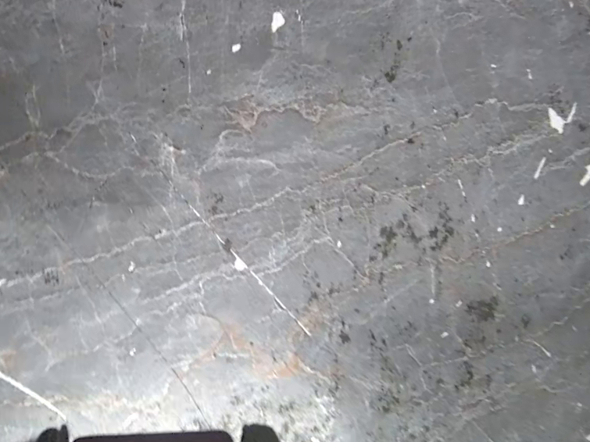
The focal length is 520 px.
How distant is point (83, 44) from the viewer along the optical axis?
0.497 feet

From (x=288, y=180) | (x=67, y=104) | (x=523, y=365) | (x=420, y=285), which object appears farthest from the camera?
(x=523, y=365)

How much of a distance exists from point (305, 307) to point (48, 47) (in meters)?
0.120

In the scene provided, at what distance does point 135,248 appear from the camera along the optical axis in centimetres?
16.9

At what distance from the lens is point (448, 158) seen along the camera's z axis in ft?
0.677

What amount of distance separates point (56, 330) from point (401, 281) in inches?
4.83

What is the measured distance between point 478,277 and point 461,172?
37 mm

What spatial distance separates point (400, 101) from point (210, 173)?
0.071 m

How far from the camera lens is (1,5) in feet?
0.460

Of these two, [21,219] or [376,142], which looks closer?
[21,219]

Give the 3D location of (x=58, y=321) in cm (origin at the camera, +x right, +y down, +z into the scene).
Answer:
(-7.8, 3.1, 16.3)

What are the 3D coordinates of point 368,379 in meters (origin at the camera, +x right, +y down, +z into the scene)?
(0.023, 0.053, 0.209)

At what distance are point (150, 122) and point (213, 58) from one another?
0.094ft

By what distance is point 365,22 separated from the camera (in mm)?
186

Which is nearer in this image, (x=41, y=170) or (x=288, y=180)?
(x=41, y=170)

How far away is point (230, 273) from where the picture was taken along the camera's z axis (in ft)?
0.599

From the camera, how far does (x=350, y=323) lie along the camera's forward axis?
0.665ft

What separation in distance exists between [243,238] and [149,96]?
5.5cm

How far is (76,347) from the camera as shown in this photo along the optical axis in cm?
16.7

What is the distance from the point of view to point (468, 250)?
21.5 cm

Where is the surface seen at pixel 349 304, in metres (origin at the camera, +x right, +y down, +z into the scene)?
(0.017, 0.027, 0.201)

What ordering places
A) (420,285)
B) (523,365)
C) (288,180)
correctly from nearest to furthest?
(288,180)
(420,285)
(523,365)

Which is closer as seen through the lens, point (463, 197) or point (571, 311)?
point (463, 197)
